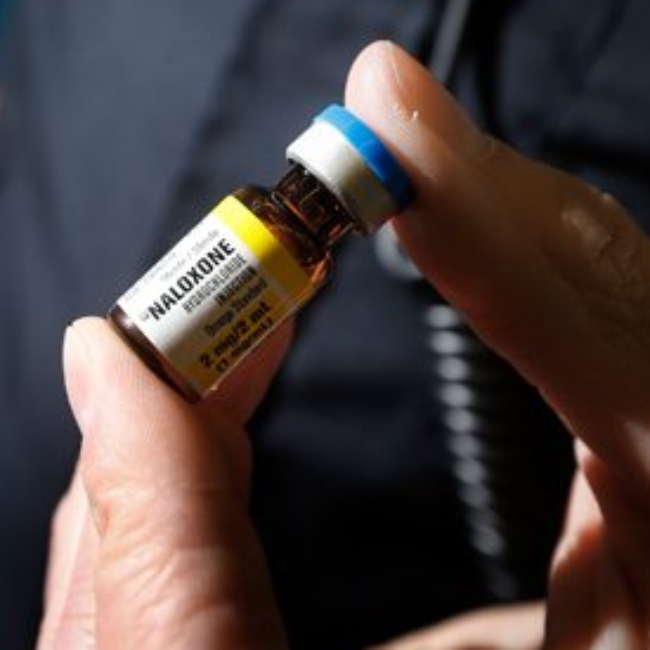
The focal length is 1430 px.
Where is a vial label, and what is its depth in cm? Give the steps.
Position in the image: (216, 294)
Opposite edges: (159, 351), (275, 237)
Apparent span = sqrt((275 - 159)^2 + (351 - 237)^2) = 163 px
Physical span: about 1.9 cm
Depth = focal length * physical span / apparent span = 1430 * 1.9 / 163 = 16.7 cm
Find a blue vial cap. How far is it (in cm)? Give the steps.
Position in the image: (372, 154)
Opposite edges: (332, 105), (412, 199)
Apparent span = sqrt((412 - 332)^2 + (199 - 105)^2) = 123 px
Physical span: about 1.4 cm
Depth = focal length * physical span / apparent span = 1430 * 1.4 / 123 = 16.3 cm
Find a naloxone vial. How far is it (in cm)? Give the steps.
Position in the image: (261, 256)
Opposite edges: (145, 360), (381, 143)
Apparent span = sqrt((381 - 145)^2 + (360 - 143)^2) = 321 px
Physical span: about 3.7 cm
Depth = focal length * physical span / apparent span = 1430 * 3.7 / 321 = 16.5 cm
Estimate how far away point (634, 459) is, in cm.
16.1
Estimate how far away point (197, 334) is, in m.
0.166
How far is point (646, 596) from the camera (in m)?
0.166
